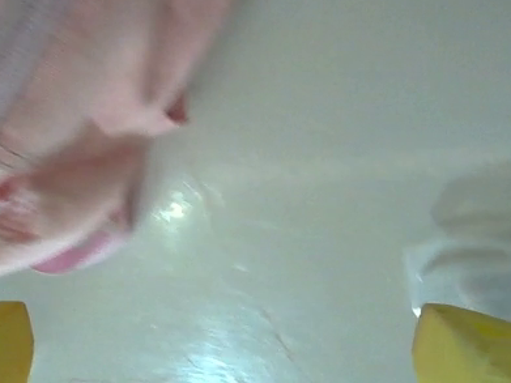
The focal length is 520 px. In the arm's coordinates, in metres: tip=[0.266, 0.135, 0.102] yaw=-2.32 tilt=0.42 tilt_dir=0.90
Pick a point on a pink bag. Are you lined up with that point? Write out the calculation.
Pink bag: at (7, 34)
Where the gripper would land: (334, 128)
Offset right in the picture ≈ -0.059 m
Offset up in the picture ≈ 0.043 m
Picture right, in the arm's axes = (cos(yaw), sin(yaw)) = (cos(-2.32), sin(-2.32)) = (-0.681, -0.732)
Picture up, in the arm's axes = (-sin(yaw), cos(yaw)) = (0.732, -0.681)
Move = offset right · picture right + offset up · picture up = -0.059 · (-0.681, -0.732) + 0.043 · (0.732, -0.681) = (0.072, 0.014) m
Target = tip + move = (0.266, 0.135) + (0.072, 0.014) = (0.338, 0.149) m
Distance to move = √(0.072² + 0.014²) = 0.073 m
Lined up (within 0.02 m)? 0.073 ≥ 0.02, so no
